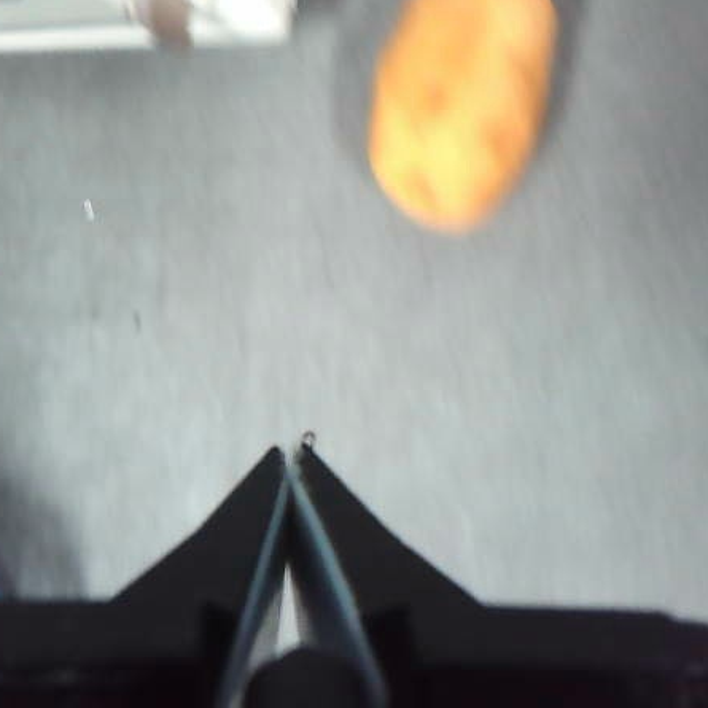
<question>How much should the hand move in the plane at right angles to the fingers to point right at the potato seen at (462, 91)? No need to be exact.</question>
<answer>Right: 6 cm; up: 6 cm.</answer>
<question>In the approach direction, what's the distance between the fingertips and the potato seen at (462, 91)? No need to be exact.</question>
<answer>Roughly 16 cm.</answer>
